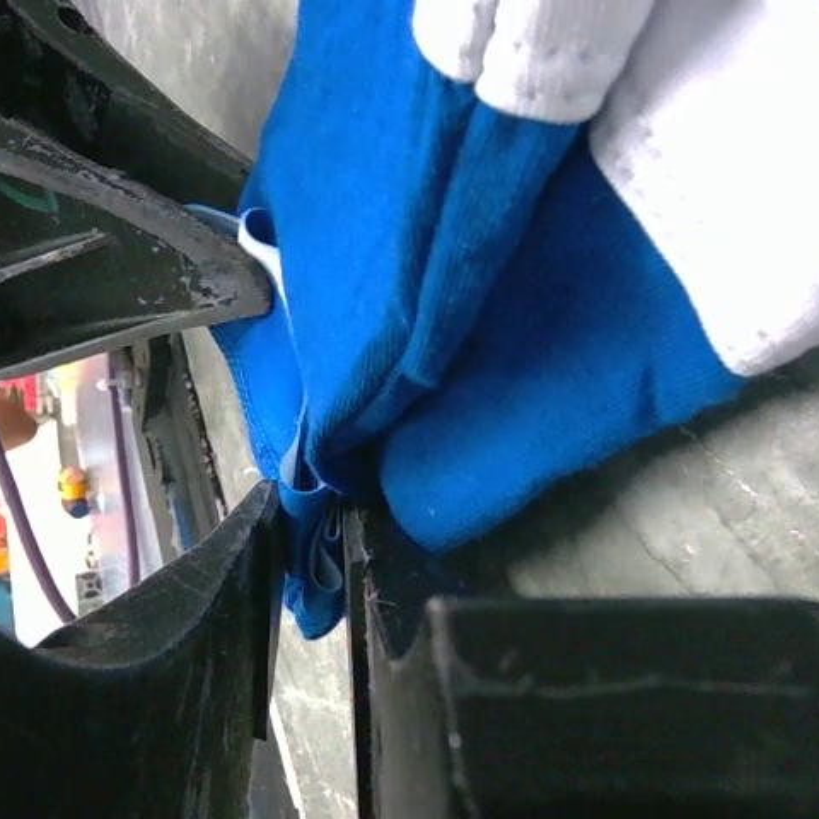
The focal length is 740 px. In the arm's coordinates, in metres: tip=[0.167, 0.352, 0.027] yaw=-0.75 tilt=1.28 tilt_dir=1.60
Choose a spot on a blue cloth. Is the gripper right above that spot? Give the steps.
Blue cloth: at (453, 388)
Spot straight below the gripper: (385, 492)
Gap right in the picture ≈ 0.058 m
Gap up in the picture ≈ 0.028 m
Picture right, in the arm's axes = (cos(yaw), sin(yaw)) = (cos(-0.75), sin(-0.75)) = (0.732, -0.682)
Picture up, in the arm's axes = (-sin(yaw), cos(yaw)) = (0.682, 0.732)
Move = gap right × picture right + gap up × picture up = 0.058 × (0.732, -0.682) + 0.028 × (0.682, 0.732) = (0.062, -0.019) m
Target = tip + move = (0.167, 0.352) + (0.062, -0.019) = (0.229, 0.333) m
Distance to move = √(0.062² + (-0.019)²) = 0.065 m
Lined up (within 0.02 m)? 0.065 ≥ 0.02, so no
